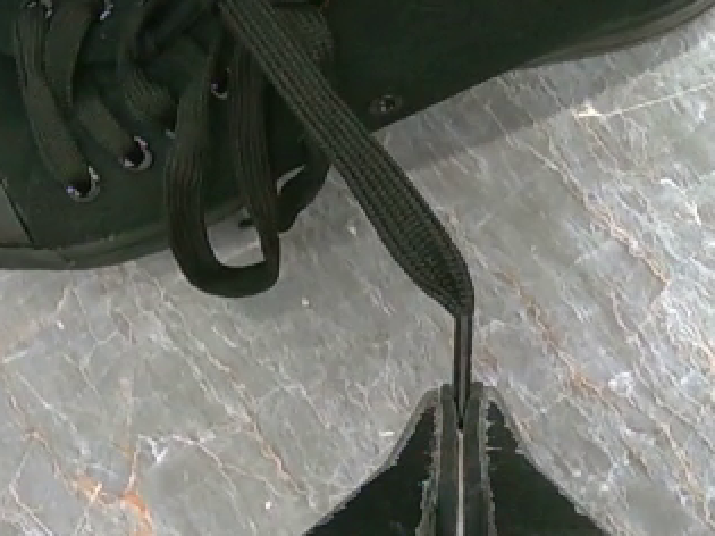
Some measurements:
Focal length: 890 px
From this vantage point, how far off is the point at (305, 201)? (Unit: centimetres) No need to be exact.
about 23 cm
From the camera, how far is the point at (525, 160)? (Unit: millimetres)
about 241 mm
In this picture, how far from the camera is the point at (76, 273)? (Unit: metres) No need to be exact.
about 0.29 m
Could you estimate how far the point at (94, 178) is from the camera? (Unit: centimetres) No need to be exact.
about 23 cm
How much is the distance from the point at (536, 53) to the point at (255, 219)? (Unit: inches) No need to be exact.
about 3 in
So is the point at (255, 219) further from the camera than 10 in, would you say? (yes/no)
no
